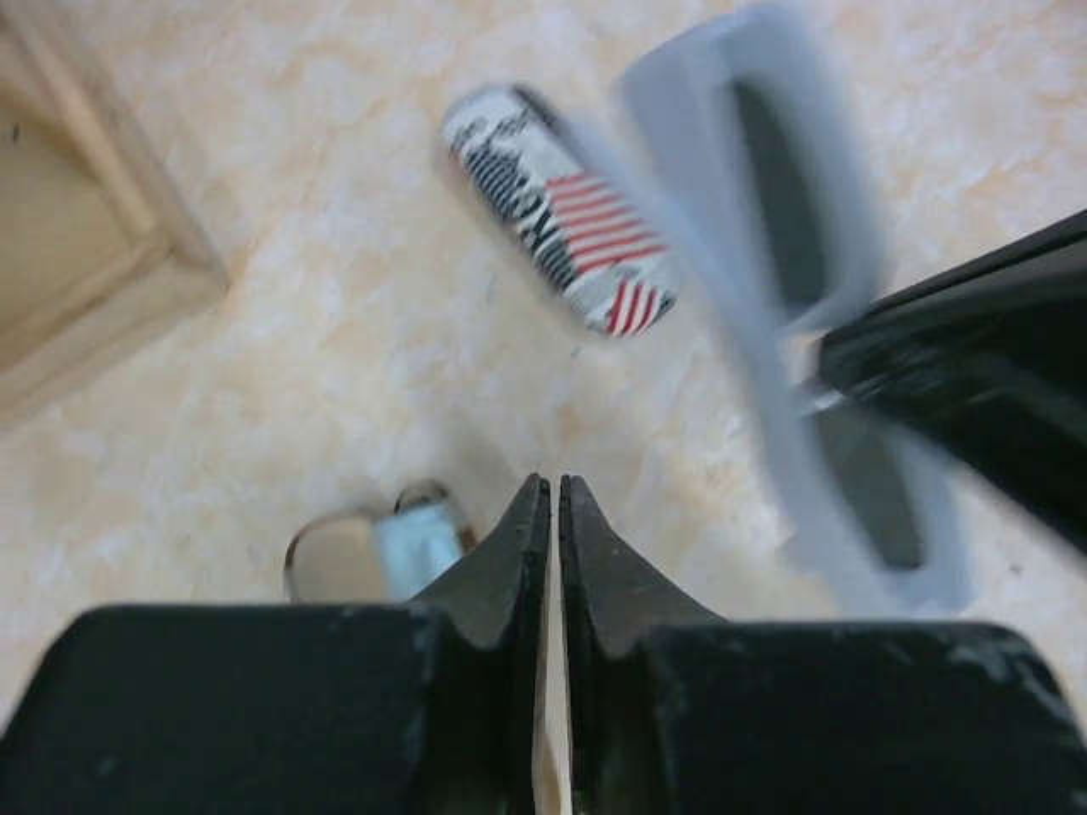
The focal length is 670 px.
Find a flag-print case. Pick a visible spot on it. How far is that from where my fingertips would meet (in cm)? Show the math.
Where the fingertips would meet: pixel (556, 494), depth ≈ 14.9 cm
Flag-print case: pixel (586, 238), depth ≈ 32.7 cm
Forward = object depth − fingertip depth = 32.7 − 14.9 = 17.8 cm
Right of the fingertips ≈ 1.6 cm
Down from the fingertips ≈ -10.3 cm
Total distance = √(forward² + right² + down²) = √(17.8² + 1.6² + (-10.3)²) = 20.6 cm
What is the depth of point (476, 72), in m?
0.390
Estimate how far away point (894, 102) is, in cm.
38.2
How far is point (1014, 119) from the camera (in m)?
0.378
